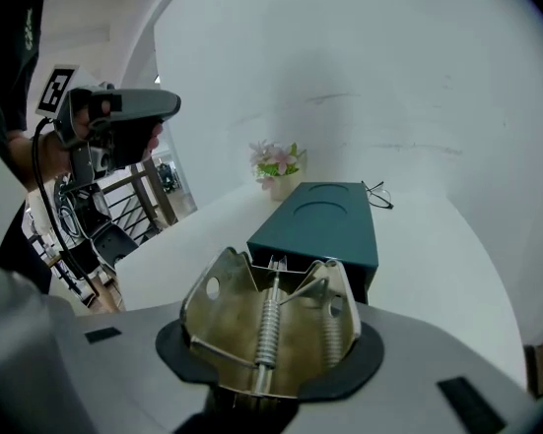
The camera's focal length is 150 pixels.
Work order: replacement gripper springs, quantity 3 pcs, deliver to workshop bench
**How far is the point at (172, 131) from where the picture was taken? Answer in a sentence.**
It's about 83.9 cm away.

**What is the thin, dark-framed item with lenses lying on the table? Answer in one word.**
Glasses

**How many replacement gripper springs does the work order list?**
The work order lists 3 pcs of replacement gripper springs.

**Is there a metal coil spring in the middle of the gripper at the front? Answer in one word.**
Yes

**The teal box seen at (323, 221) from the point at (304, 250), distance? Tell me briefly.**
Around 6.5 cm, point to point.

**What is the direct line distance between the point at (349, 237) and the point at (162, 165)? Answer in a sentence.**
They're about 541.1 cm apart.

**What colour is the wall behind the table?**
White

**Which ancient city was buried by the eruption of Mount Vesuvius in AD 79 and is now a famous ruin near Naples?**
Pompeii

**Which is farther out, the point at (162, 165) or the teal box seen at (323, 221)? Answer in a sentence.**
I think the point at (162, 165).

